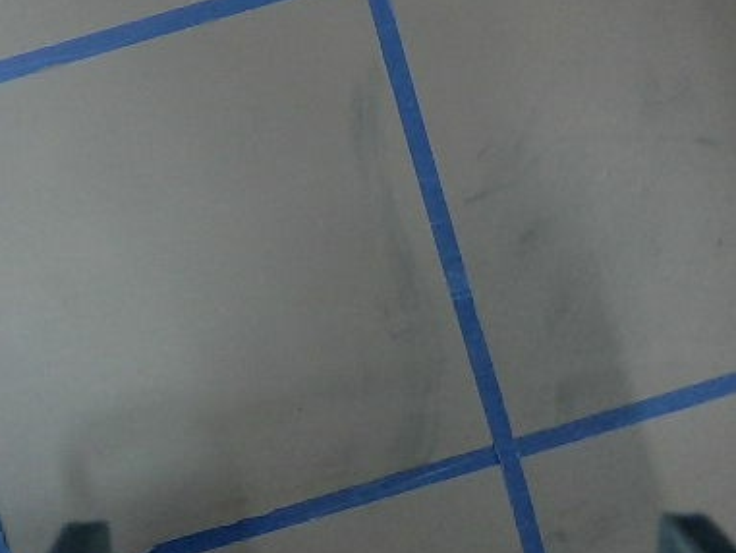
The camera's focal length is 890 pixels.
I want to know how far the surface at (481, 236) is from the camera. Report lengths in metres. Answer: About 0.425 m.
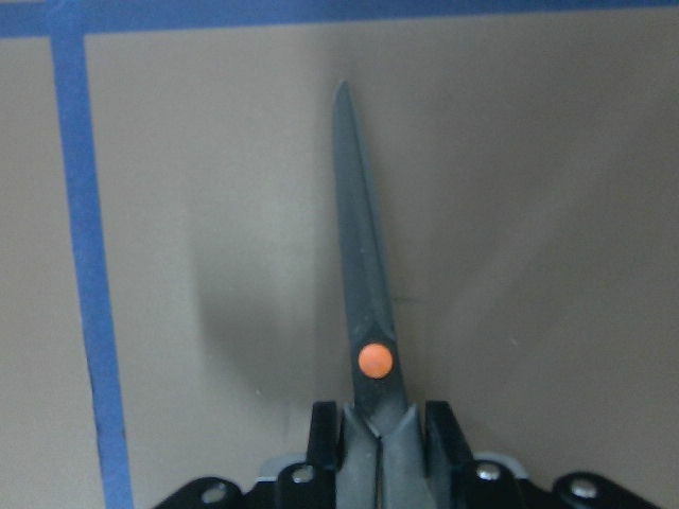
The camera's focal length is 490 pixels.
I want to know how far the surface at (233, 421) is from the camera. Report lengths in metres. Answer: About 0.160 m.
